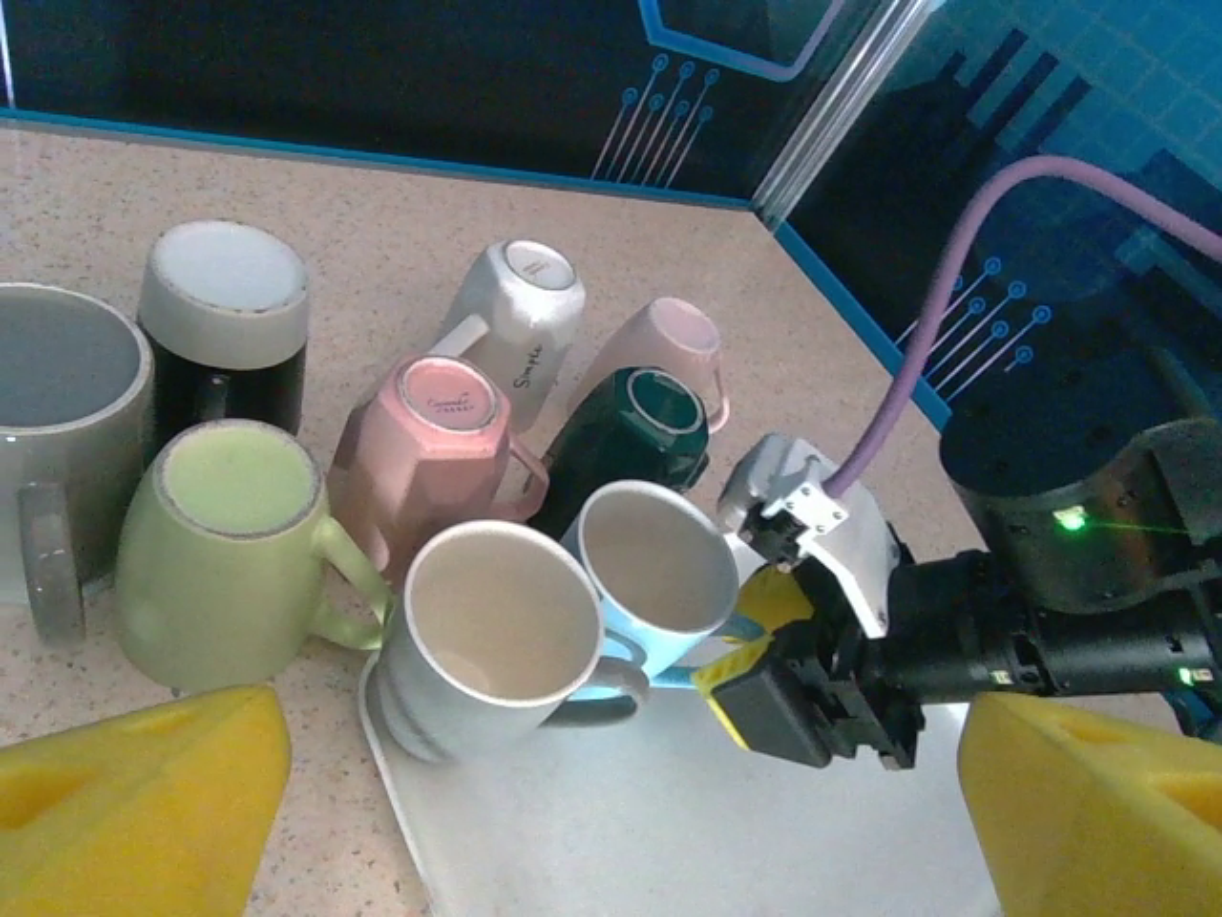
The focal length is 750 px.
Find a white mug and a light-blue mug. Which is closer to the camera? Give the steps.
White mug: at (501, 633), depth ~ 32.3 cm
Light-blue mug: at (659, 558), depth ~ 37.2 cm
Compare the depths: 32.3 < 37.2
Closer: white mug
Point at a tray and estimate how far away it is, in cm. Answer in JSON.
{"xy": [631, 831], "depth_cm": 36.0}
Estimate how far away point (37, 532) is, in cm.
25.3
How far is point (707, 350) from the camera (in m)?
0.48
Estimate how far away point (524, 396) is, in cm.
46.8
